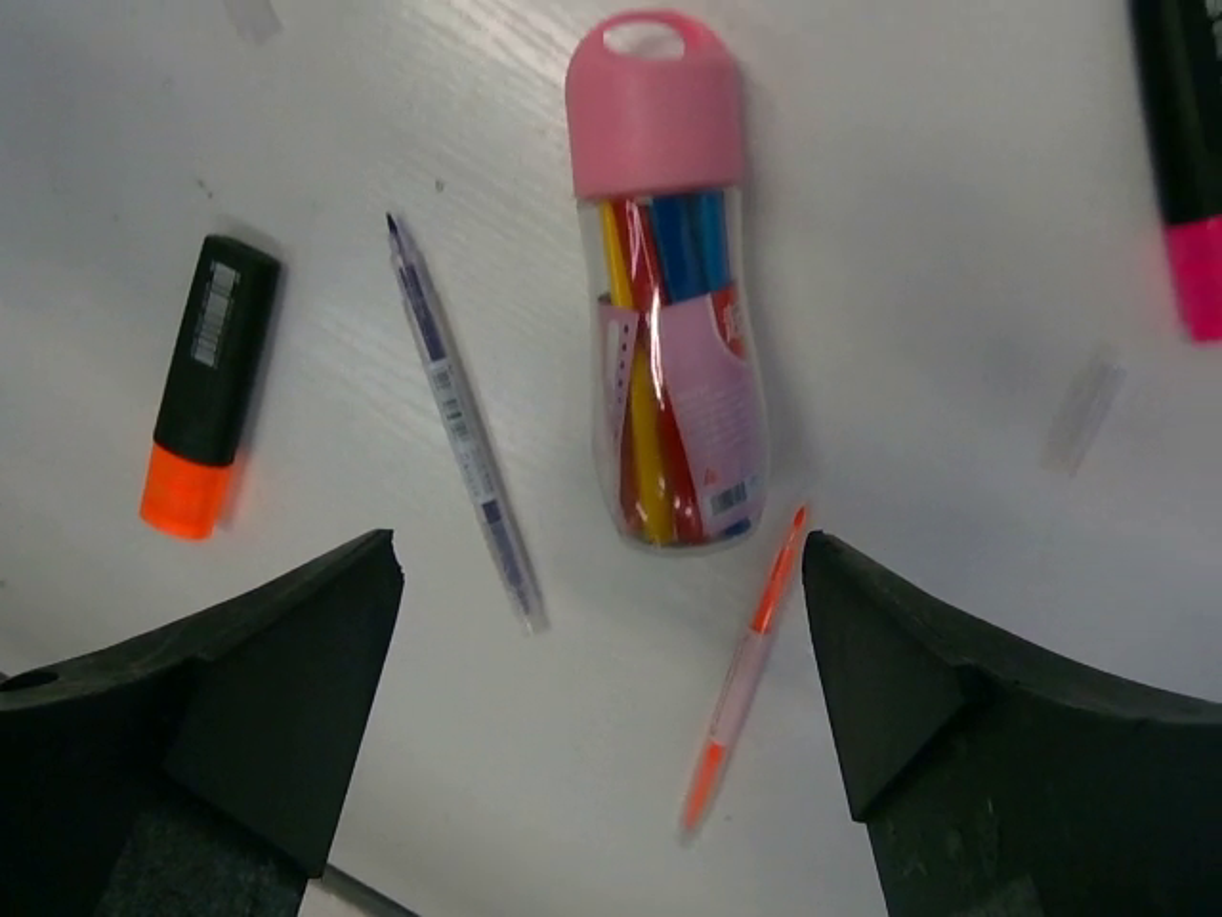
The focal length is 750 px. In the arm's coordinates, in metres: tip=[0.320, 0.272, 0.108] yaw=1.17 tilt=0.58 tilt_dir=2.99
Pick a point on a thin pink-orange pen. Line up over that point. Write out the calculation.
Thin pink-orange pen: pixel (757, 640)
Going straight down, the gripper lands at: (635, 471)
Offset right in the image ~ 0.035 m
Offset up in the image ~ -0.074 m
Image right, in the arm's axes = (cos(yaw), sin(yaw)) = (cos(1.17), sin(1.17)) = (0.390, 0.921)
Image up, in the arm's axes = (-sin(yaw), cos(yaw)) = (-0.921, 0.390)
Move = offset right * image right + offset up * image up = 0.035 * (0.390, 0.921) + (-0.074) * (-0.921, 0.390) = (0.082, 0.003) m
Target = tip + move = (0.320, 0.272) + (0.082, 0.003) = (0.402, 0.275) m
Length of the move = sqrt(0.082**2 + 0.003**2) = 0.082 m
Lined up already (within 0.02 m)? 0.082 >= 0.02, so no
